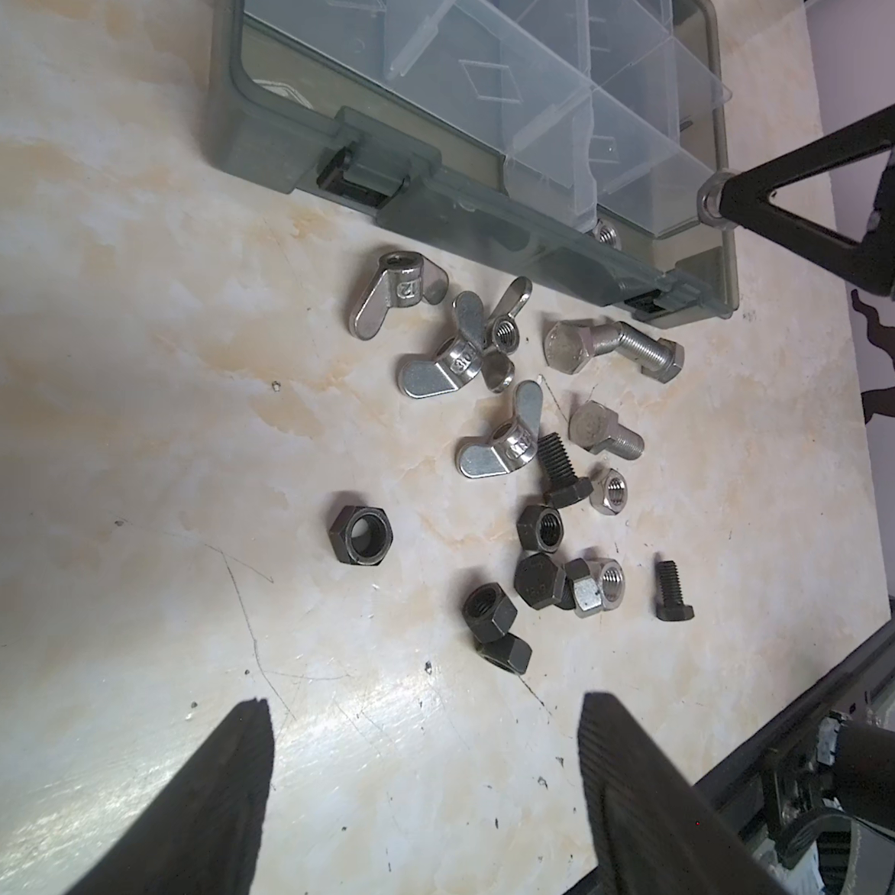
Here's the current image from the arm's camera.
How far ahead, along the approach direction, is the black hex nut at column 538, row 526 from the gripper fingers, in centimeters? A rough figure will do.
14 centimeters
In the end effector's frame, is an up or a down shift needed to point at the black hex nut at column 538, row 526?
Down
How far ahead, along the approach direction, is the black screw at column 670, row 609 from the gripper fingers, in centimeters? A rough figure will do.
16 centimeters
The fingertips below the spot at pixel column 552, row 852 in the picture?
No
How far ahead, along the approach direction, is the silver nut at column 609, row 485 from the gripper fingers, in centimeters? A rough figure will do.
18 centimeters
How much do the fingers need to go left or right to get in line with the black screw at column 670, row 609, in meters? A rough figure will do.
Right: 0.15 meters
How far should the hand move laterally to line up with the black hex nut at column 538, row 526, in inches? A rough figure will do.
Right: 2 inches
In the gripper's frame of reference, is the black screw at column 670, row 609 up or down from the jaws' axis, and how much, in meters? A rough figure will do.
Down: 0.13 meters
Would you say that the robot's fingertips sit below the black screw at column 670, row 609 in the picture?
Yes
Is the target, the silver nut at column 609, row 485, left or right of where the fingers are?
Right
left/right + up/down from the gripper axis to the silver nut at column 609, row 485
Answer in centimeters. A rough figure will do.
Right: 11 centimeters, down: 6 centimeters
